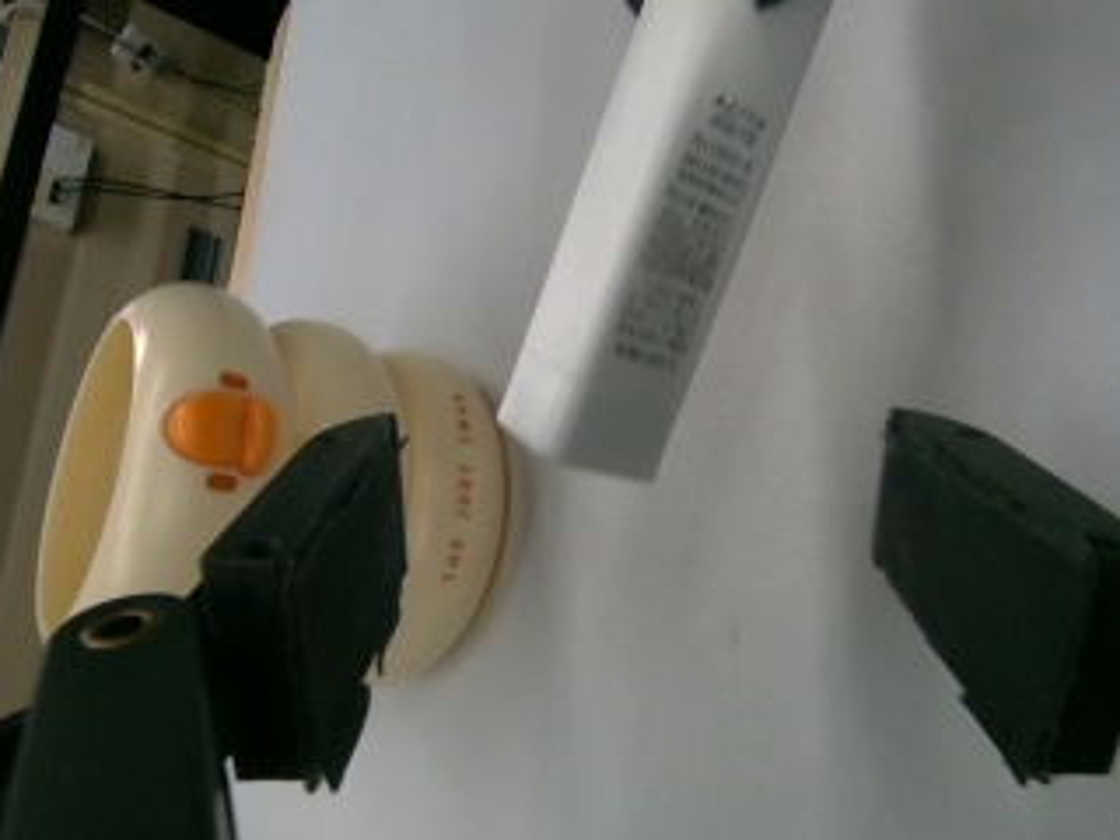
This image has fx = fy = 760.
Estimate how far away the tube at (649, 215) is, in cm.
11.0
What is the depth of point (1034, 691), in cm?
6.8
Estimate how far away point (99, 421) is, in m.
0.22
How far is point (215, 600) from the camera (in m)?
0.07
